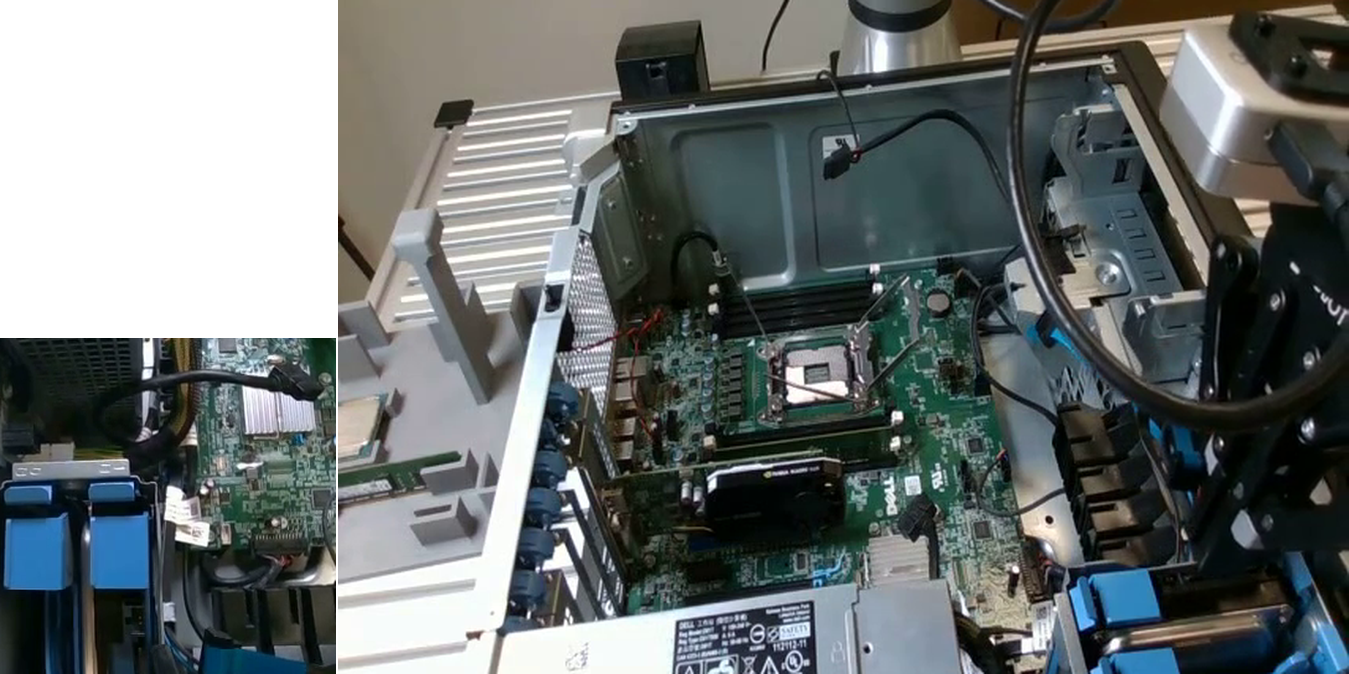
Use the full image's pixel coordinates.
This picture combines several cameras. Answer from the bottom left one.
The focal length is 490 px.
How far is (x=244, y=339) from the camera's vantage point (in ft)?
1.091

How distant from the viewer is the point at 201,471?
323 millimetres

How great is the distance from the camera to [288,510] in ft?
1.058

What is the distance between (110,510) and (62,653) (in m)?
0.064

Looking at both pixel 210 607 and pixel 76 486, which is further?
pixel 210 607

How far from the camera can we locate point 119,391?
0.246 metres

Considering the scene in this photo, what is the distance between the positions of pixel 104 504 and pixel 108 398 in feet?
0.293

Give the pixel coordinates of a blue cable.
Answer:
(241, 659)

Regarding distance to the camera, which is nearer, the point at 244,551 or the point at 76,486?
the point at 76,486

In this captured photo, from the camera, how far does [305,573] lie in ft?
1.095

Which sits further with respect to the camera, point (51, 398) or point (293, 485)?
point (293, 485)

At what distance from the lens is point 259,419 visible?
12.52 inches

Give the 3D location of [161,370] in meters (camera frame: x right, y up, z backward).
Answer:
(-0.004, 0.086, -0.309)

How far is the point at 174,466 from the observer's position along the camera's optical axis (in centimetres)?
27.4

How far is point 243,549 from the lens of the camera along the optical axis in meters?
0.319

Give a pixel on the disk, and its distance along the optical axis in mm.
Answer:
[118, 546], 178 mm

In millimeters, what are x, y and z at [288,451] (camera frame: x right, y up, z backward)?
(77, 36, -326)

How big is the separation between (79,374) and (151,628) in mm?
123

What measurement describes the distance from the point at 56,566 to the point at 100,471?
0.127ft
